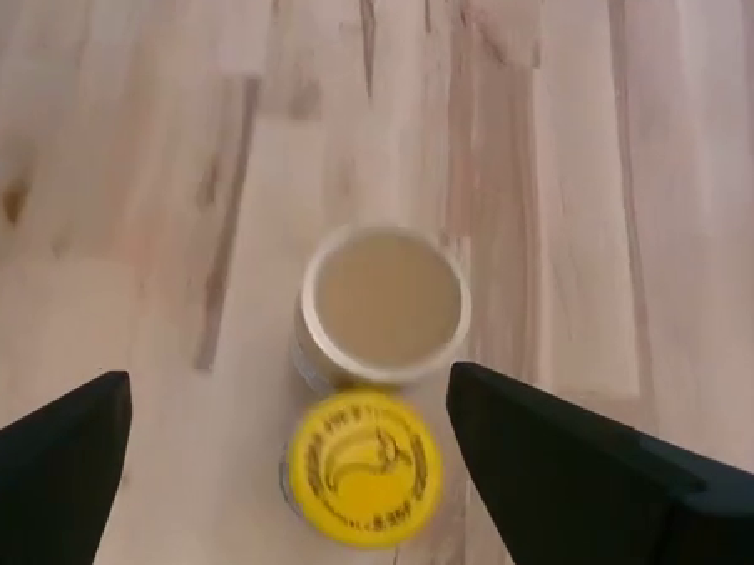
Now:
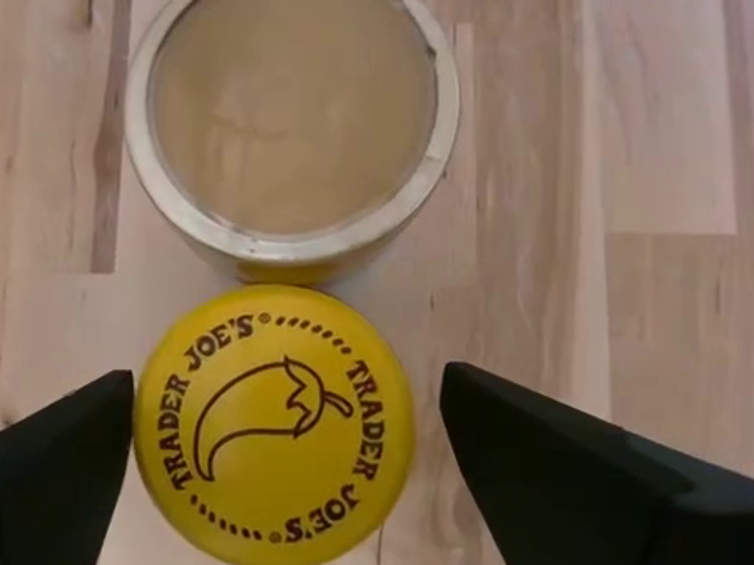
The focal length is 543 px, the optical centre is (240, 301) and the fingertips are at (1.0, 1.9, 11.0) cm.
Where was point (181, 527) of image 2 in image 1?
[311, 516]
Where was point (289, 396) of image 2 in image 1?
[379, 451]
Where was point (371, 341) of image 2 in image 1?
[424, 428]
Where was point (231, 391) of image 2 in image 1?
[347, 445]
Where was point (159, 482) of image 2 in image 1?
[304, 489]
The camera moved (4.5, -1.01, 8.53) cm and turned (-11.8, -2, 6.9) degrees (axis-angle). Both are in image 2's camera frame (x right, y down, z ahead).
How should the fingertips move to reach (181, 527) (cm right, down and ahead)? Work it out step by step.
In image 1: (311, 516)
Lens distortion: small
Corrected for the turn = (311, 516) rotated by (11.8, 2, -6.9) degrees = (344, 385)
Shift in x = 344 − 181 = 163 px
Pixels from centre = 344 − 240 = 104 px
Depth = (focal length × move right − pixels from centre × move ahead) ÷ shift = (543 × 4.5 − 104 × 8.53) ÷ 163 = (2443.5 − 887.12) ÷ 163 = 1556.38 ÷ 163 = 9.5 cm
Right of the camera = (x − centre x) × depth ÷ focal length = (181 − 240) × 9.5 ÷ 543 = -1.0 cm
Down from the camera = (y − centre y) × depth ÷ focal length = (527 − 301) × 9.5 ÷ 543 = 4.0 cm
From the fingertips = (right, down, depth) − fingertips = (-1.0, 4.0, 9.5) − (1.0, 1.9, 11.0) = (-2.0, 2.1, -1.5) cm
Between the fingers? maybe
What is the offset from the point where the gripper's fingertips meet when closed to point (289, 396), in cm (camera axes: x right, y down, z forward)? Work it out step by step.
In image 1: (379, 451)
Lens distortion: small
Corrected for the turn = (379, 451) rotated by (11.8, 2, -6.9) degrees = (405, 318)
Shift in x = 405 − 289 = 116 px
Pixels from centre = 405 − 240 = 165 px
Depth = (focal length × move right − pixels from centre × move ahead) ÷ shift = (543 × 4.5 − 165 × 8.53) ÷ 116 = (2443.5 − 1407.45) ÷ 116 = 1036.05 ÷ 116 = 8.9 cm
Right of the camera = (x − centre x) × depth ÷ focal length = (289 − 240) × 8.9 ÷ 543 = 0.8 cm
Down from the camera = (y − centre y) × depth ÷ focal length = (396 − 301) × 8.9 ÷ 543 = 1.6 cm
From the fingertips = (right, down, depth) − fingertips = (0.8, 1.6, 8.9) − (1.0, 1.9, 11.0) = (-0.2, -0.3, -2.1) cm
Between the fingers? maybe
